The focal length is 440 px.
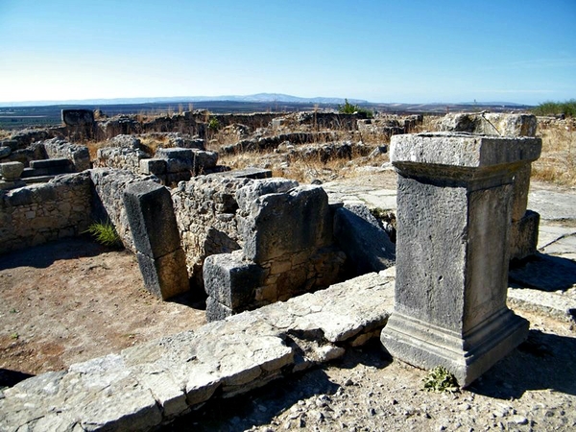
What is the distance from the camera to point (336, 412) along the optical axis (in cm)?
243

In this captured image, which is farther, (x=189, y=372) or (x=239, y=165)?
(x=239, y=165)

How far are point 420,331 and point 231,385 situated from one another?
1.20m

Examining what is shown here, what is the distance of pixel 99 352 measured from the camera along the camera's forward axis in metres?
5.02

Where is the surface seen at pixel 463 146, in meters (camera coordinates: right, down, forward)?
(0.90, -0.36, 2.29)

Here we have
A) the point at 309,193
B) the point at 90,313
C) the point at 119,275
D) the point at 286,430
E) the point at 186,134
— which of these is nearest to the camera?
the point at 286,430

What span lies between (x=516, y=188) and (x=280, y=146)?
34.3 feet

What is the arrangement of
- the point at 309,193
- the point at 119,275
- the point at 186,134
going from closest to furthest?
1. the point at 309,193
2. the point at 119,275
3. the point at 186,134

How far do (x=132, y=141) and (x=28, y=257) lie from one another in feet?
16.6

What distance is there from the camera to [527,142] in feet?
8.49

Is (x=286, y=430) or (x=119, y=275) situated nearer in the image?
(x=286, y=430)

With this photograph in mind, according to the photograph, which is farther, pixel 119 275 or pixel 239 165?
pixel 239 165

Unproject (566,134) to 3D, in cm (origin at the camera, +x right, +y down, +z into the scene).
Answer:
(867, -252, 1379)

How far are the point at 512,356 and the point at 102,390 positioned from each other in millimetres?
2501

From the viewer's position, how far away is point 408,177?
8.80 feet

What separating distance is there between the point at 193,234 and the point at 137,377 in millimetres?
4245

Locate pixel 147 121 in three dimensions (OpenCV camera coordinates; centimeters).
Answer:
(-634, -427, 2002)

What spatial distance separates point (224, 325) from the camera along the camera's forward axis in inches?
122

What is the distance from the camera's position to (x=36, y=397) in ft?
7.85

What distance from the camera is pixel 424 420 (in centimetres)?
233

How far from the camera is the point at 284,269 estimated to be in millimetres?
4984

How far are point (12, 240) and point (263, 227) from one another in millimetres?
6385

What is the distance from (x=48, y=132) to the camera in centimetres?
1698
